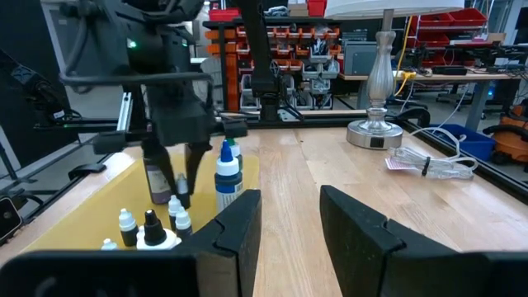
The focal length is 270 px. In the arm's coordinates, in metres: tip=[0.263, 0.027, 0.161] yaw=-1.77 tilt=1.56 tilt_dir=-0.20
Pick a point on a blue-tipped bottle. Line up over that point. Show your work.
Blue-tipped bottle: at (228, 167)
Where the gripper would land: below the picture
Offset right in the picture ≈ -0.052 m
Offset up in the picture ≈ 0.157 m
Picture right, in the arm's axes = (cos(yaw), sin(yaw)) = (cos(-1.77), sin(-1.77)) = (-0.198, -0.980)
Picture up, in the arm's axes = (-sin(yaw), cos(yaw)) = (0.980, -0.198)
Move = offset right × picture right + offset up × picture up = -0.052 × (-0.198, -0.980) + 0.157 × (0.980, -0.198) = (0.164, 0.020) m
New position = tip + move = (0.263, 0.027) + (0.164, 0.020) = (0.427, 0.047) m
Length of the move = √(0.164² + 0.020²) = 0.165 m
Lined up already (within 0.02 m)? 0.165 ≥ 0.02, so no
